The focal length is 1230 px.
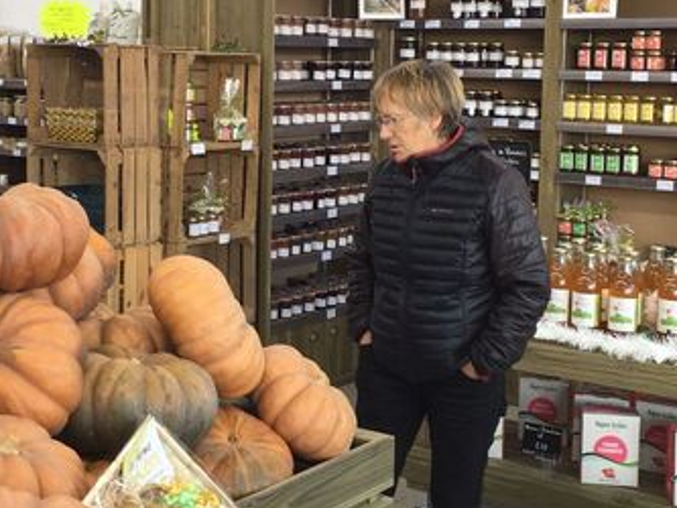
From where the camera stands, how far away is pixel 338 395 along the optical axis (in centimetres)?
258

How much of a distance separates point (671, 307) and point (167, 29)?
13.6 feet

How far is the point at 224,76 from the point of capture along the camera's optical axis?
6.96 m

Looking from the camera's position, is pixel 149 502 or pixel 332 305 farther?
pixel 332 305

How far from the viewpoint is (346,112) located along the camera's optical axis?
7814 millimetres

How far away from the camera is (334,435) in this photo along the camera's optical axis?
2.50m

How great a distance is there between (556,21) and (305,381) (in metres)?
4.90

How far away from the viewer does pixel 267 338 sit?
23.9ft

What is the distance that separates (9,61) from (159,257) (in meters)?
2.62

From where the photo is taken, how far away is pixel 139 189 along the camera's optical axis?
20.5 ft

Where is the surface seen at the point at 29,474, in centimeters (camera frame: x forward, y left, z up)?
(179, 46, -33)

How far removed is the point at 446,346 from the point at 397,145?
1.99 ft

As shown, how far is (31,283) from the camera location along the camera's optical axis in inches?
92.4

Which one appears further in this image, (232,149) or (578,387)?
(232,149)

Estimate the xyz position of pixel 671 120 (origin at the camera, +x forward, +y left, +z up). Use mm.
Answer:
(6766, -1804, 723)

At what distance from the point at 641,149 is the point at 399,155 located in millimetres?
3870

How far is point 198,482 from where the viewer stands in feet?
6.33

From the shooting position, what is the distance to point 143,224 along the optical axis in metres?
6.31

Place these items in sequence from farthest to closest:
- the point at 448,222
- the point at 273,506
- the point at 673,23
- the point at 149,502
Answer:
1. the point at 673,23
2. the point at 448,222
3. the point at 273,506
4. the point at 149,502

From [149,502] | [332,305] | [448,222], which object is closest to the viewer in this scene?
[149,502]

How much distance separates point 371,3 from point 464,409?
4547 mm

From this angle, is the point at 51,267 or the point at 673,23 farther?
the point at 673,23

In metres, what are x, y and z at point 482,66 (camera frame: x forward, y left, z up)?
(7.45, -0.87, 1.13)
